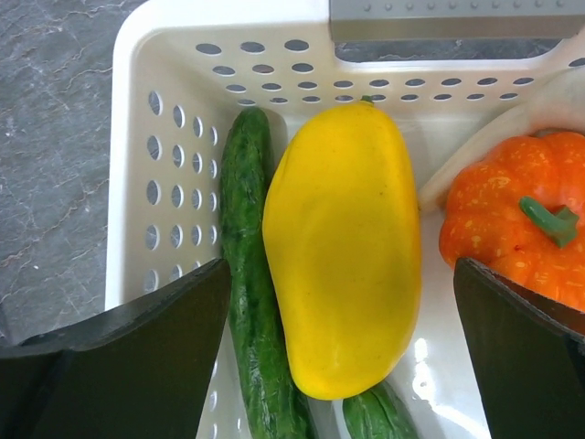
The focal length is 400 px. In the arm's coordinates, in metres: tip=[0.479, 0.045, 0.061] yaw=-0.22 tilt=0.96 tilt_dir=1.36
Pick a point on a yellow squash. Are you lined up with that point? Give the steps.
Yellow squash: pixel (345, 247)
Where the gripper would land if lowered straight down: (342, 265)
Offset right in the image ≈ 0.000 m
Offset up in the image ≈ 0.007 m
Image right, in the arm's axes = (cos(yaw), sin(yaw)) = (cos(-0.22), sin(-0.22)) = (0.976, -0.218)
Image up, in the arm's axes = (-sin(yaw), cos(yaw)) = (0.218, 0.976)
Move = offset right · image right + offset up · image up = 0.000 · (0.976, -0.218) + 0.007 · (0.218, 0.976) = (0.002, 0.007) m
Target = tip + move = (0.479, 0.045) + (0.002, 0.007) = (0.481, 0.052) m
Distance to move = √(0.002² + 0.007²) = 0.007 m
Lined up (within 0.02 m)? 0.007 < 0.02, so yes
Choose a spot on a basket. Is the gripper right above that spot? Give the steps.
Basket: pixel (134, 137)
Where the gripper would land if lowered straight down: (342, 265)
Offset right in the image ≈ -0.062 m
Offset up in the image ≈ 0.040 m
Image right, in the arm's axes = (cos(yaw), sin(yaw)) = (cos(-0.22), sin(-0.22)) = (0.976, -0.218)
Image up, in the arm's axes = (-sin(yaw), cos(yaw)) = (0.218, 0.976)
Move = offset right · image right + offset up · image up = -0.062 · (0.976, -0.218) + 0.040 · (0.218, 0.976) = (-0.052, 0.053) m
Target = tip + move = (0.479, 0.045) + (-0.052, 0.053) = (0.427, 0.098) m
Distance to move = √((-0.052)² + 0.053²) = 0.074 m
Lined up (within 0.02 m)? 0.074 ≥ 0.02, so no
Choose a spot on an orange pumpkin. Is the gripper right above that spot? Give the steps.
Orange pumpkin: pixel (554, 219)
Where the gripper would land if lowered straight down: (342, 265)
Offset right in the image ≈ 0.074 m
Offset up in the image ≈ 0.017 m
Image right, in the arm's axes = (cos(yaw), sin(yaw)) = (cos(-0.22), sin(-0.22)) = (0.976, -0.218)
Image up, in the arm's axes = (-sin(yaw), cos(yaw)) = (0.218, 0.976)
Move = offset right · image right + offset up · image up = 0.074 · (0.976, -0.218) + 0.017 · (0.218, 0.976) = (0.076, 0.000) m
Target = tip + move = (0.479, 0.045) + (0.076, 0.000) = (0.555, 0.045) m
Distance to move = √(0.076² + 0.000²) = 0.076 m
Lined up (within 0.02 m)? 0.076 ≥ 0.02, so no
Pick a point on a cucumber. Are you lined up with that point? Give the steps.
Cucumber: pixel (249, 229)
Where the gripper would land if lowered straight down: (342, 265)
Offset right in the image ≈ -0.041 m
Offset up in the image ≈ 0.015 m
Image right, in the arm's axes = (cos(yaw), sin(yaw)) = (cos(-0.22), sin(-0.22)) = (0.976, -0.218)
Image up, in the arm's axes = (-sin(yaw), cos(yaw)) = (0.218, 0.976)
Move = offset right · image right + offset up · image up = -0.041 · (0.976, -0.218) + 0.015 · (0.218, 0.976) = (-0.037, 0.024) m
Target = tip + move = (0.479, 0.045) + (-0.037, 0.024) = (0.442, 0.069) m
Distance to move = √((-0.037)² + 0.024²) = 0.044 m
Lined up (within 0.02 m)? 0.044 ≥ 0.02, so no
